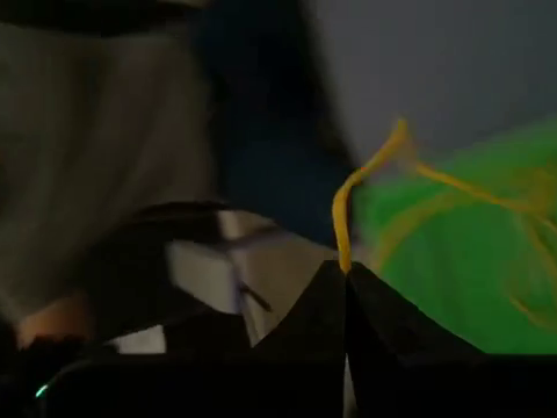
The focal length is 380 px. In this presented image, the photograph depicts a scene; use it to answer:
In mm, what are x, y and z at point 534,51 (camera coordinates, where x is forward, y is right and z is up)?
(172, 124, 76)

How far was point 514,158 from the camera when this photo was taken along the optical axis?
0.184m

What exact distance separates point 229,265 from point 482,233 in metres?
0.436

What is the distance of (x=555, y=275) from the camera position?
0.179m

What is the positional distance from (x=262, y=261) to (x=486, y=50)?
1453mm

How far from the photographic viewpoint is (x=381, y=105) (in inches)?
9.86

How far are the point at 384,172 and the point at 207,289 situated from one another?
461mm

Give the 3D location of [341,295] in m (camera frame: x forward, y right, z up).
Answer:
(0.080, 0.014, -0.018)

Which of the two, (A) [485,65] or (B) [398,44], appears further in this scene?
(B) [398,44]

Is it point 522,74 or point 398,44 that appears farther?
point 398,44

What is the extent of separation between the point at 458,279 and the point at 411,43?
0.146 m

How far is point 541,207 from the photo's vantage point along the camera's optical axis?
0.180m

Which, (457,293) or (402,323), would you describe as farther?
(457,293)

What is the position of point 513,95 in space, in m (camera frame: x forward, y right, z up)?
(0.183, 0.120, 0.058)

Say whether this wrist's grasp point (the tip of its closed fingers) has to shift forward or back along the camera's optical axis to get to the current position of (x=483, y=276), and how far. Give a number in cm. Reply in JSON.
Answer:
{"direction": "forward", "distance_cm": 10.1}

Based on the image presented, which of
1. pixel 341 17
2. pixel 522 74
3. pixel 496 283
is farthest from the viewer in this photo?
pixel 341 17

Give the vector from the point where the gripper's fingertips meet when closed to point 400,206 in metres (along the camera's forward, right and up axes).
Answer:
(0.102, 0.050, 0.021)

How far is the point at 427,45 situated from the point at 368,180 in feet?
0.317

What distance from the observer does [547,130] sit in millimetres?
172

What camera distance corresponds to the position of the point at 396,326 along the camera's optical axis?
6.6 centimetres

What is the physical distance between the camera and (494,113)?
192mm

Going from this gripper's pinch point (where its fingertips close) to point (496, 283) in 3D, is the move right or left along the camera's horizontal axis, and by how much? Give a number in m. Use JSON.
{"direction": "right", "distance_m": 0.104}

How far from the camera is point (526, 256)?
189 mm

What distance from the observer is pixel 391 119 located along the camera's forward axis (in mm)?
246

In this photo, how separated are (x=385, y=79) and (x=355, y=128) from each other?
0.041 m

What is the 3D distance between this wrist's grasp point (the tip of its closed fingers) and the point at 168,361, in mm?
78

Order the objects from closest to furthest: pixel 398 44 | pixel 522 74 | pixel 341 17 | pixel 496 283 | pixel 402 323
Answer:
pixel 402 323, pixel 522 74, pixel 496 283, pixel 398 44, pixel 341 17
